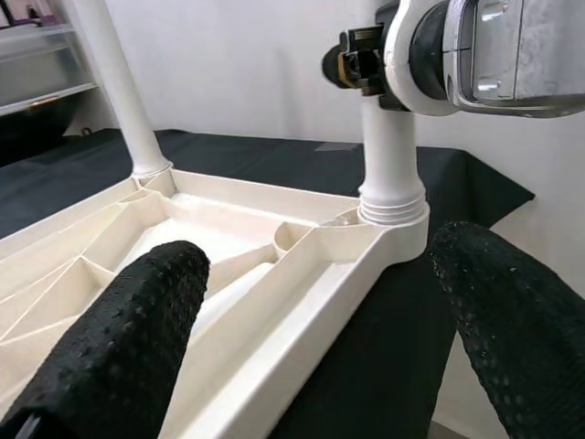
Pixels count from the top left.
How far does the camera sit from the spot at pixel <513, 29>?
A) 6.2 cm
B) 2.9 cm
C) 13.3 cm
C
Find which of the spot at pixel <413, 79> and the spot at pixel <242, 345> lies farther from the camera.
A) the spot at pixel <413, 79>
B) the spot at pixel <242, 345>
B
Would the spot at pixel <525, 208> be farther from the viewpoint than the spot at pixel <76, 324>?
A) Yes
B) No
A
Please estimate how far the spot at pixel <76, 324> lies from the spot at pixel <242, 345>.
A) 38.5 cm
B) 18.1 cm
C) 8.5 cm
B
i need the depth for the spot at pixel <510, 221>
A) 198.7 cm
B) 78.5 cm
C) 124.9 cm
D) 49.3 cm
D
How much distance separates the camera from the spot at pixel <544, 304>?
A) 6.6 cm
B) 1.9 cm
C) 12.2 cm
D) 3.6 cm
A
